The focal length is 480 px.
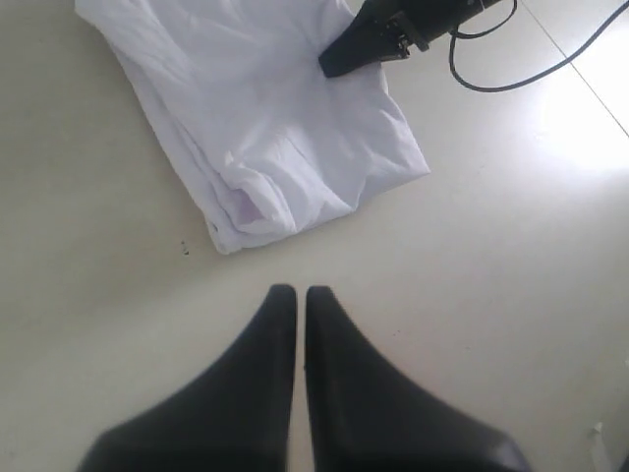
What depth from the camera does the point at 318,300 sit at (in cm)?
10.2

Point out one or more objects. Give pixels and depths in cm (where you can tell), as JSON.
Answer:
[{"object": "white T-shirt", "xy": [266, 117], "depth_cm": 41.3}, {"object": "black cable", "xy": [508, 87]}]

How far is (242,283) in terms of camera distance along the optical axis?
37.9 cm

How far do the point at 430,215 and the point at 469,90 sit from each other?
0.653 ft

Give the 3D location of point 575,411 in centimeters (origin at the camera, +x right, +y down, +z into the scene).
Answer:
(24.4, 18.3, 45.4)

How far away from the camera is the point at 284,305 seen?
10.2cm

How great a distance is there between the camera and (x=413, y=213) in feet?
1.556

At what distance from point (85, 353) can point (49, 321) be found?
0.032 m

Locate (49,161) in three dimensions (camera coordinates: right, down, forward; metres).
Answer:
(-0.196, -0.039, 0.365)

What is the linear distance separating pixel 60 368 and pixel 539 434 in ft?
1.276

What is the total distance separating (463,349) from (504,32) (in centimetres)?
46.0

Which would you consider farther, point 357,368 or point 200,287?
point 200,287

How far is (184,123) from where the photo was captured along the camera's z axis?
15.03 inches

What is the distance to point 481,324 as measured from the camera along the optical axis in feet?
1.479

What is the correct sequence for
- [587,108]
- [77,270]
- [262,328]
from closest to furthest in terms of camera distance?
[262,328] → [77,270] → [587,108]

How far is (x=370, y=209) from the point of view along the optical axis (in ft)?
1.495

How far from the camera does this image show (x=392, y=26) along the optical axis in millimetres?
385

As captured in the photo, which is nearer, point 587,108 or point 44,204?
point 44,204
